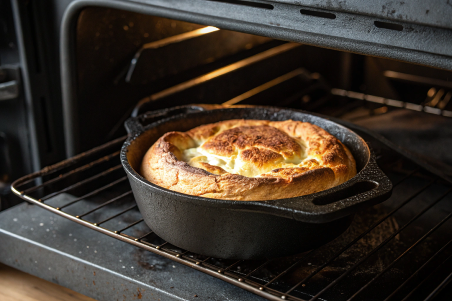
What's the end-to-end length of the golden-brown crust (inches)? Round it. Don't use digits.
nine inches

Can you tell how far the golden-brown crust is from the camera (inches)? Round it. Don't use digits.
twenty-eight inches

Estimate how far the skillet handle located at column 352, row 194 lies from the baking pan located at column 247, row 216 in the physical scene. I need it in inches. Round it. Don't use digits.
four inches

